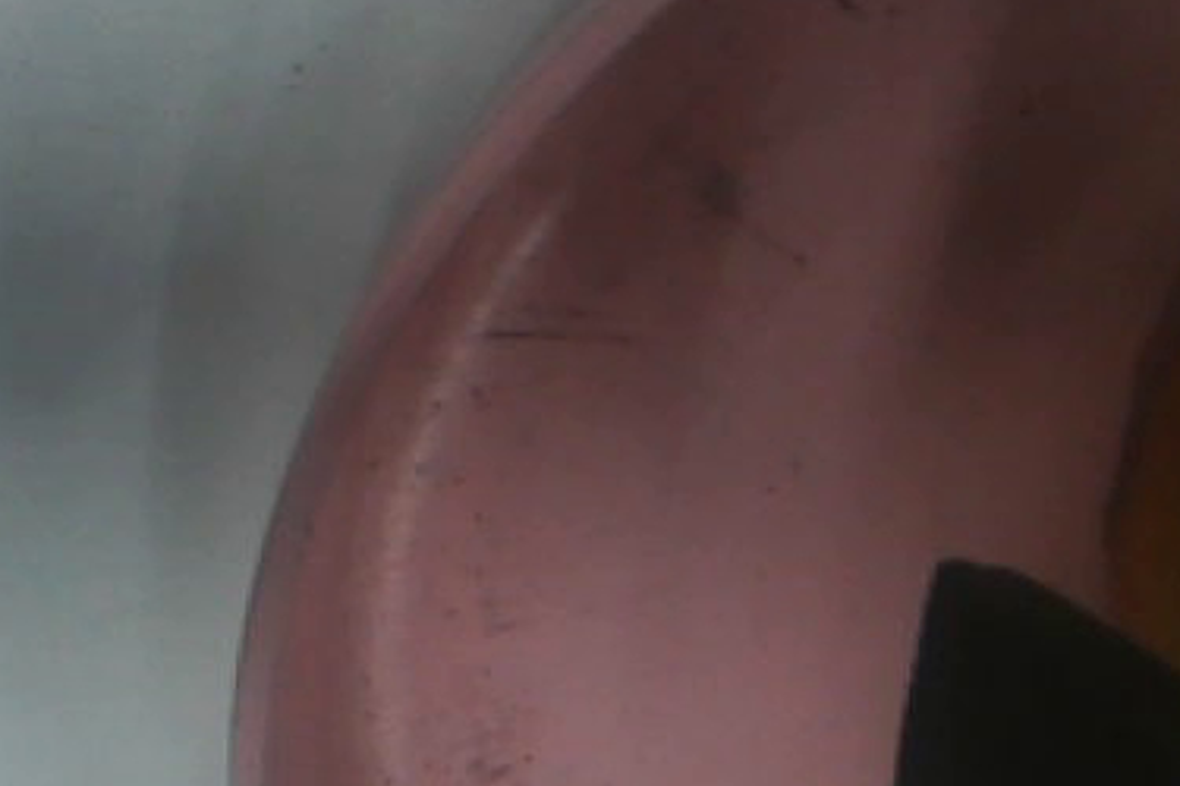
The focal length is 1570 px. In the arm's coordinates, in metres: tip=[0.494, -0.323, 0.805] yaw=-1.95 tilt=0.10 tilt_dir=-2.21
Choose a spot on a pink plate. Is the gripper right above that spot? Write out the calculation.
Pink plate: pixel (712, 624)
Where the gripper would land: (324, 458)
Error right in the image ≈ 0.042 m
Error up in the image ≈ -0.021 m
Image right, in the arm's axes = (cos(yaw), sin(yaw)) = (cos(-1.95), sin(-1.95)) = (-0.370, -0.929)
Image up, in the arm's axes = (-sin(yaw), cos(yaw)) = (0.929, -0.370)
Move = error right · image right + error up · image up = 0.042 · (-0.370, -0.929) + (-0.021) · (0.929, -0.370) = (-0.035, -0.031) m
Target = tip + move = (0.494, -0.323) + (-0.035, -0.031) = (0.459, -0.354) m
Distance to move = √((-0.035)² + (-0.031)²) = 0.047 m
Lined up (within 0.02 m)? 0.047 ≥ 0.02, so no
